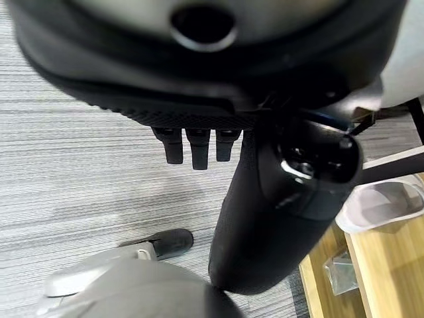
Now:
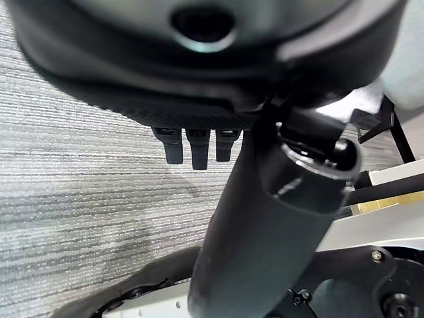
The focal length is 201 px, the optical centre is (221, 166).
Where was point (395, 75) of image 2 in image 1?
hidden
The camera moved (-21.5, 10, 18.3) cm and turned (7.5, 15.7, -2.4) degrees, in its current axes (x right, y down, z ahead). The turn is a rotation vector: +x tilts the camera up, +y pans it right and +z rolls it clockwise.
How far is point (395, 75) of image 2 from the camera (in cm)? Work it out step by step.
Same point in image 1: hidden, so can't triangulate
Estimated depth ≈ 55.7 cm
